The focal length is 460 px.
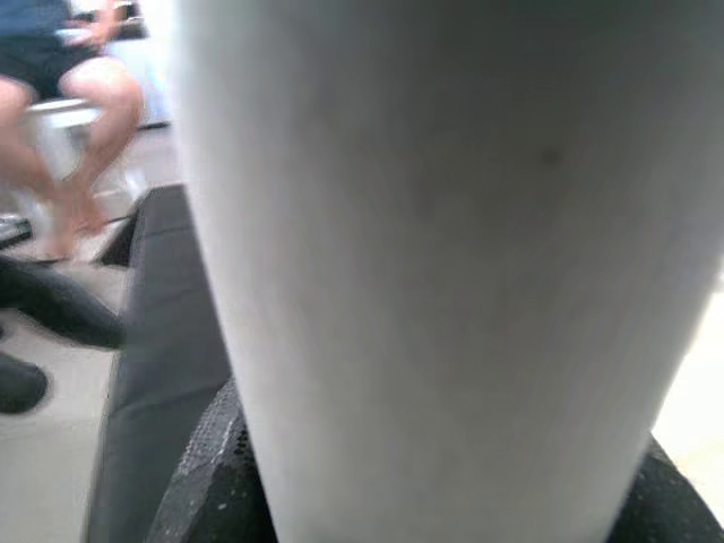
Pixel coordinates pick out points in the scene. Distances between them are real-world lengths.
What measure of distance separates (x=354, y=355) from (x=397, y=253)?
0.01m

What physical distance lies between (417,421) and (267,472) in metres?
0.02

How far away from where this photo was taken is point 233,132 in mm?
43

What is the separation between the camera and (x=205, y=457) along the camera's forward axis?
2.42 inches

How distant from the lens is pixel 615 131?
0.130 feet

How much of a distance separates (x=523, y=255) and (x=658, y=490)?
4.4cm

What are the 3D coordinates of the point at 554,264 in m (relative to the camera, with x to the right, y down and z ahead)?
(0.018, 0.000, 0.043)

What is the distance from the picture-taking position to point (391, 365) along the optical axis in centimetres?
5.0

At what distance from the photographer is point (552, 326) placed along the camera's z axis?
4.6 centimetres

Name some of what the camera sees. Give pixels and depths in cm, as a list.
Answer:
- leg (430,260): 4.5 cm

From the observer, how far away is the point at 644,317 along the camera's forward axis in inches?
1.87

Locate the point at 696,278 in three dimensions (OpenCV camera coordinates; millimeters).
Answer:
(35, 2, 49)

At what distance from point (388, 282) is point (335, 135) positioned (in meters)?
0.01

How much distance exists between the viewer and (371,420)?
2.11 inches

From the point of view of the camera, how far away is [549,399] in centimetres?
5.0
